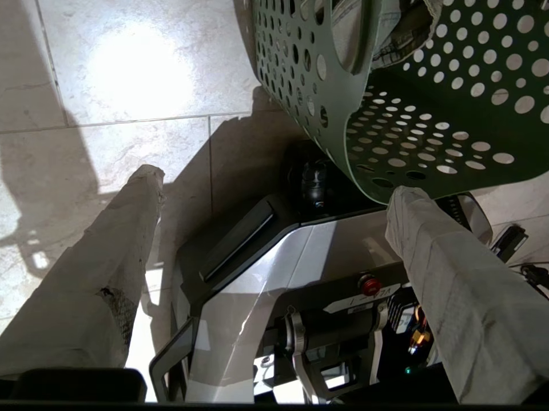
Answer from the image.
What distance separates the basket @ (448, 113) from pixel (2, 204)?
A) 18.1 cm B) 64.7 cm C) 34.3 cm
B
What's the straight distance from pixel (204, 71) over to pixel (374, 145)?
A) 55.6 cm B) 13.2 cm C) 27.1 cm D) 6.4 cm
C
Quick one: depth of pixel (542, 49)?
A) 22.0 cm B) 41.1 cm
B
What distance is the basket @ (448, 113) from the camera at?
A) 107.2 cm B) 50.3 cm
B
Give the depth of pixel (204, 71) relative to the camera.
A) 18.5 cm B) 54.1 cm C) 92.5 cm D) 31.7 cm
B
